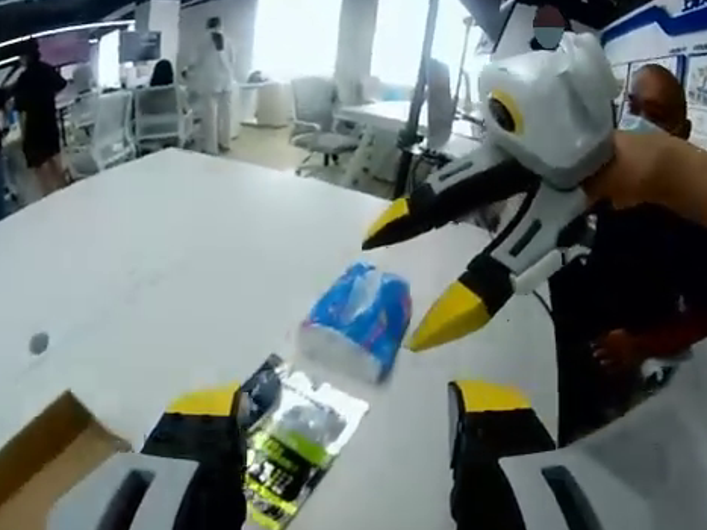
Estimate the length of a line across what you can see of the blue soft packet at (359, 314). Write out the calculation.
True span ≈ 13.2 cm
Opposite edges: (337, 372), (377, 268)
Span in the image = √((377 - 337)² + (372 - 268)²) = 111 px
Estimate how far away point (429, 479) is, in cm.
22.2
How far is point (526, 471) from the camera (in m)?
0.050
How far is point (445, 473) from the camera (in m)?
0.227
